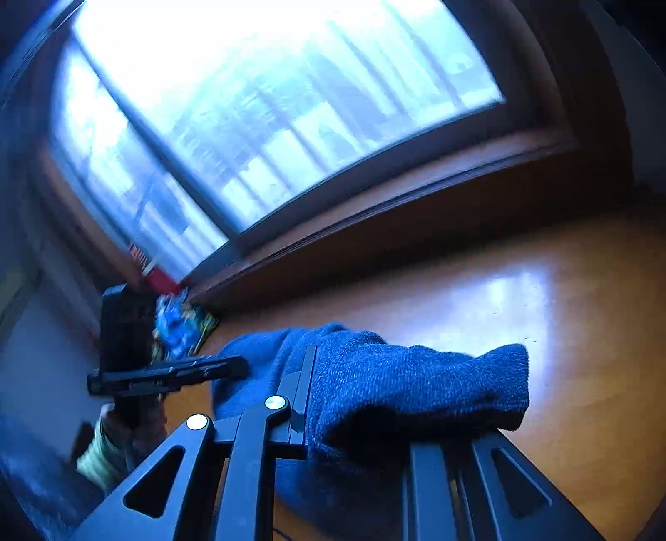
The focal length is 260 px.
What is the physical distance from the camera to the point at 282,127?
39.5 centimetres

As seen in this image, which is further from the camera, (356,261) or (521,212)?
(356,261)

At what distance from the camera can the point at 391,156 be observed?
0.355 m

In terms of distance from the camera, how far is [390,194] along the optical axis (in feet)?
1.057

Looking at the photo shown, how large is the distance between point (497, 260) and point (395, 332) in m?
0.135

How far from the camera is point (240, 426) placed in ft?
0.214

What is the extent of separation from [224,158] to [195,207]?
152 mm

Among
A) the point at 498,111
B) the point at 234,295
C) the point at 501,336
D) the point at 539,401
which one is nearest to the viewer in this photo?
the point at 539,401

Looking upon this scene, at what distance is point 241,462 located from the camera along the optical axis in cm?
5.1

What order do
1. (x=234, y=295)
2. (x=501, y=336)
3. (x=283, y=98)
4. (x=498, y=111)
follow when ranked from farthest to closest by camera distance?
(x=234, y=295) → (x=283, y=98) → (x=498, y=111) → (x=501, y=336)

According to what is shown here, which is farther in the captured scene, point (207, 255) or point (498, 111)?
point (207, 255)

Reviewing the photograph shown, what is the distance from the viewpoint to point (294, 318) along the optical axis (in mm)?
398

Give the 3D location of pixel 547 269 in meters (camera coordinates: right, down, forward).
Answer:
(0.203, -0.013, 0.180)

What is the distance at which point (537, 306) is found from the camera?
0.168 meters

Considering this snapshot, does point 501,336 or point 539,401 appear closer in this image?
point 539,401

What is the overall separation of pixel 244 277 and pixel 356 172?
0.934ft

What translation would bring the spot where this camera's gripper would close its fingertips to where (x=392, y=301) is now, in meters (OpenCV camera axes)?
(0.066, -0.015, 0.162)

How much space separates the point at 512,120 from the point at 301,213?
40.5 cm

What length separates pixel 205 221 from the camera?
55.3 centimetres

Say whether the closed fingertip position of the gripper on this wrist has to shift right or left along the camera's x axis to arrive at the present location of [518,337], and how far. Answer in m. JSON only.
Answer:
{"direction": "right", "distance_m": 0.149}

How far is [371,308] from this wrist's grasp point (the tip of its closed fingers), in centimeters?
18.2

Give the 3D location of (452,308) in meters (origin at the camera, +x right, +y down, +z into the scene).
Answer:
(0.115, 0.025, 0.230)

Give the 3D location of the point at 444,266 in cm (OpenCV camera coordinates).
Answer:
(12.6, -1.8, 27.3)

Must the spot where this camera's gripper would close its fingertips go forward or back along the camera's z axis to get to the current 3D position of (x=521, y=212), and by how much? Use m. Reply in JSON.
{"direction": "forward", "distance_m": 0.105}

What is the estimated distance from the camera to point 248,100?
0.358 metres

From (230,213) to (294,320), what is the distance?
31.7 cm
